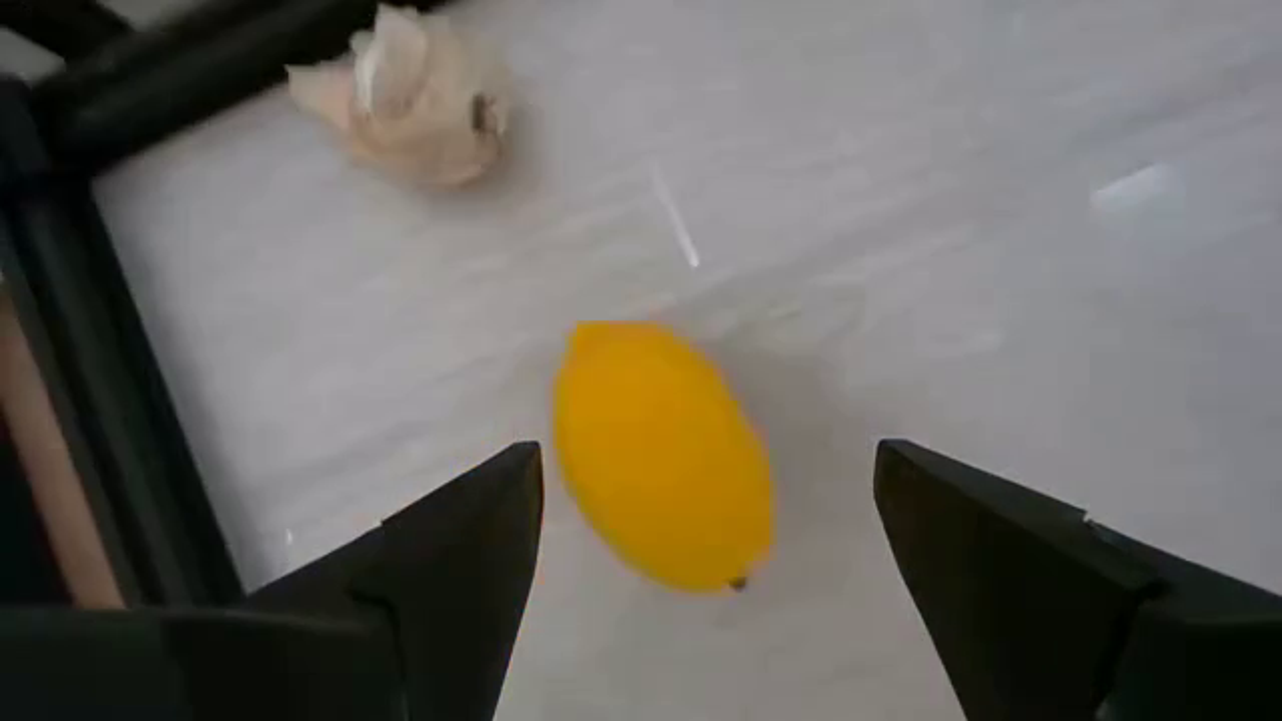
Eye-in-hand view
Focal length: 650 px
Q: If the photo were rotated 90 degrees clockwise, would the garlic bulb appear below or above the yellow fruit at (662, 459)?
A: Above
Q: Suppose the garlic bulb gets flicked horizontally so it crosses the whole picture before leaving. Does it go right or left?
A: Right
